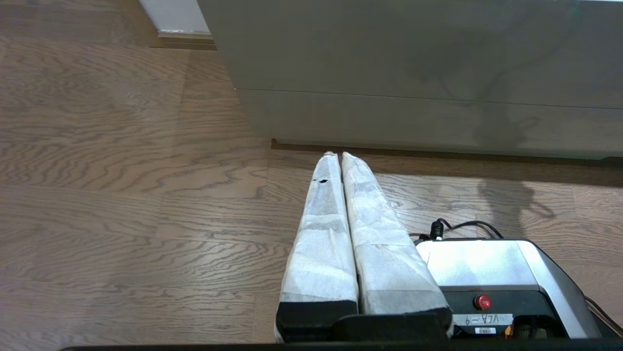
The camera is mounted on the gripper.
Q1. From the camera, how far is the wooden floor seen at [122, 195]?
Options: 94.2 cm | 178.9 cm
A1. 94.2 cm

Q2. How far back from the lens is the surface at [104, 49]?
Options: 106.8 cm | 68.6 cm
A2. 106.8 cm

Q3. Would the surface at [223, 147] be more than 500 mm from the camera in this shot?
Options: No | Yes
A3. Yes

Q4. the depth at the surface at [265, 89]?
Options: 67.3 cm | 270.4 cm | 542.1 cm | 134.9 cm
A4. 67.3 cm

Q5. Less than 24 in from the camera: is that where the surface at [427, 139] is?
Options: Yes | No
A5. No

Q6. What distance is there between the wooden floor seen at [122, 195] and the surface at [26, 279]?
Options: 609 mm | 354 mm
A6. 354 mm

